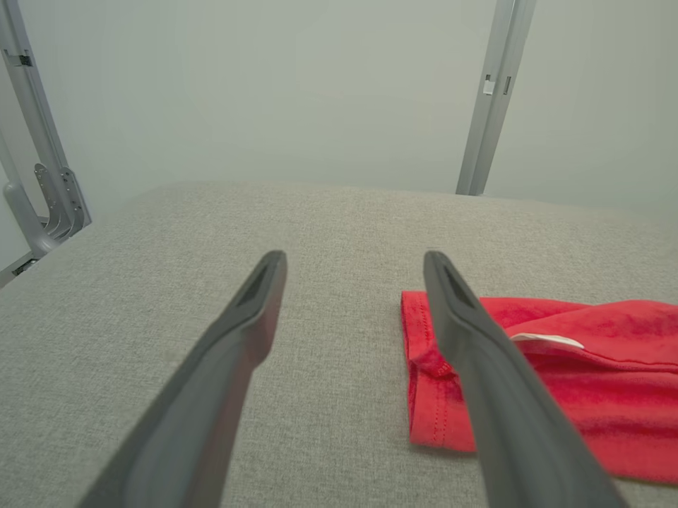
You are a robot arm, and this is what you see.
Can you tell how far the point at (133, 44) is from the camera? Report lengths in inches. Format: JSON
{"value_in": 27.7}
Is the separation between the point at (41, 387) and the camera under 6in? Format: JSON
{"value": false}
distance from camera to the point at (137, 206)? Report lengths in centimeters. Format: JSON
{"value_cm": 44.1}
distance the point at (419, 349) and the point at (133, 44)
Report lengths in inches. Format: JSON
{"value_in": 33.6}
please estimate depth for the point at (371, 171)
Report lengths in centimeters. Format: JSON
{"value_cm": 79.9}
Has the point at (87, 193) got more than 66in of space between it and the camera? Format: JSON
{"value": false}
